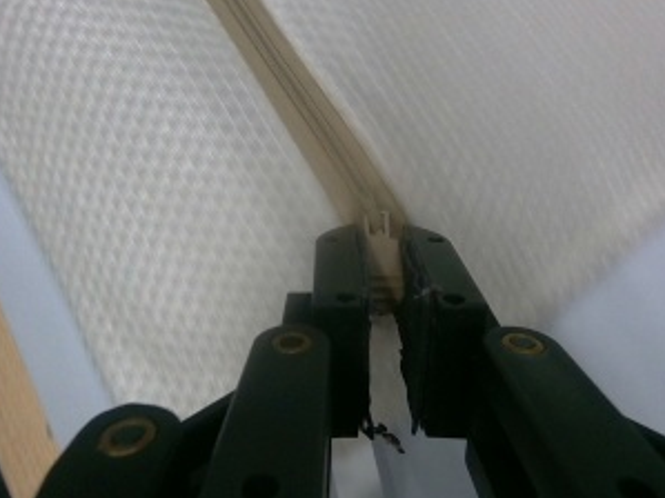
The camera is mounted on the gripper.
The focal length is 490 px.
Measured from the camera, the point at x=637, y=107 is 0.147 meters away.
The picture puts the point at x=303, y=110 at a depth of 0.119 meters.
The distance separating the point at x=303, y=110 and the point at x=610, y=65 is roughly 0.101 meters.
